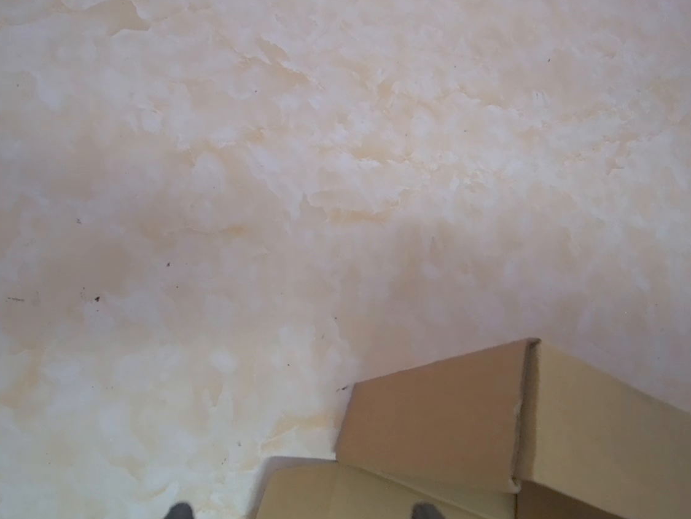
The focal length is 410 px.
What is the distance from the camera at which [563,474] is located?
0.477 feet

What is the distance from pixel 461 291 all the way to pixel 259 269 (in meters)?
0.166

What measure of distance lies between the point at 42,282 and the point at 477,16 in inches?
17.29

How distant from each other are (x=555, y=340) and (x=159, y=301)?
32.1 cm

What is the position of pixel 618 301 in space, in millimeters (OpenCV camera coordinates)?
(249, 38, 409)

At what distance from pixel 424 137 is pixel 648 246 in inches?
10.04

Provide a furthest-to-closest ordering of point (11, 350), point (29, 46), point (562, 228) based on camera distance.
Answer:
1. point (562, 228)
2. point (29, 46)
3. point (11, 350)

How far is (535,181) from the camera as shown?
0.409 m

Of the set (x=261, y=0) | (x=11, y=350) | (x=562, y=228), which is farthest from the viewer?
(x=562, y=228)

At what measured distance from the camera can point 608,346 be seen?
39.0 cm

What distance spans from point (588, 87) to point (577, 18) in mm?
80

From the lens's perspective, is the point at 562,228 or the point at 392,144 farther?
the point at 562,228

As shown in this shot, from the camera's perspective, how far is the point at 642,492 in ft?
0.521

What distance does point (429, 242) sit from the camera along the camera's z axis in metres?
0.347

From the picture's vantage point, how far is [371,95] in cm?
36.4

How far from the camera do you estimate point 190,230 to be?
27.5 cm

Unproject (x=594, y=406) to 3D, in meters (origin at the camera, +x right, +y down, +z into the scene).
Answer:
(0.093, 0.053, 0.163)

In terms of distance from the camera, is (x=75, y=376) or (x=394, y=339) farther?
(x=394, y=339)

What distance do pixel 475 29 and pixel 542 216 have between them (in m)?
0.181

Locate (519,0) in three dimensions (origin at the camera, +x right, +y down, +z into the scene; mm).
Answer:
(175, -246, 468)

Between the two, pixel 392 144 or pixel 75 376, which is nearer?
pixel 75 376

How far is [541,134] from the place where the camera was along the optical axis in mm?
428

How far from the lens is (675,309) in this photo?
0.435m
